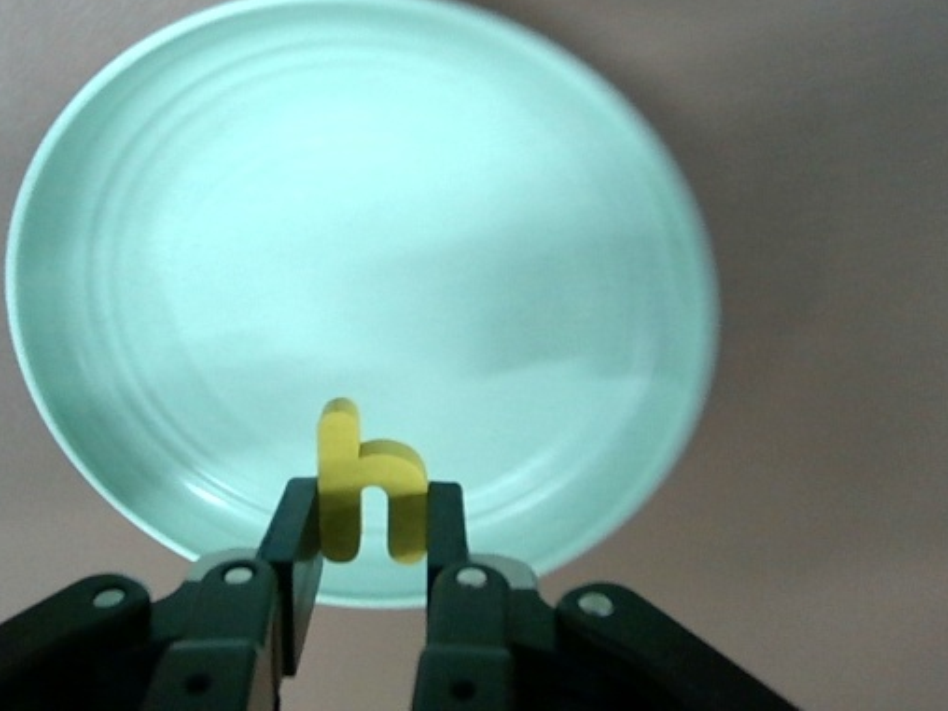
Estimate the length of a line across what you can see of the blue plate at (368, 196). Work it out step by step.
Physical size ≈ 19.1 cm
Opposite edges: (7, 262), (714, 288)
Size in the image = √((714 - 7)² + (288 - 262)²) = 707 px
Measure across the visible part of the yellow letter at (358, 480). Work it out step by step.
Physical size ≈ 2.3 cm
Opposite edges: (318, 480), (426, 480)
Size in the image = 426 - 318 = 108 px
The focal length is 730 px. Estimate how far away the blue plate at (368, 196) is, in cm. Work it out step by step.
Distance from the camera = focal length · physical size / size in the image = 730 · 19.1 / 707 = 19.7 cm
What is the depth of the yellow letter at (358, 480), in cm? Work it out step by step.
Distance from the camera = focal length · physical size / size in the image = 730 · 2.3 / 108 = 15.5 cm
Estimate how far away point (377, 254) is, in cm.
21.7
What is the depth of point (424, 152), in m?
0.203
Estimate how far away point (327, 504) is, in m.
0.153
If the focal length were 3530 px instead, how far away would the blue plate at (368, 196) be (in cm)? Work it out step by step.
Distance from the camera = focal length · physical size / size in the image = 3530 · 19.1 / 707 = 95.4 cm
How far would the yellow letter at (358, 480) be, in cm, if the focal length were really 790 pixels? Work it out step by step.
Distance from the camera = focal length · physical size / size in the image = 790 · 2.3 / 108 = 16.8 cm
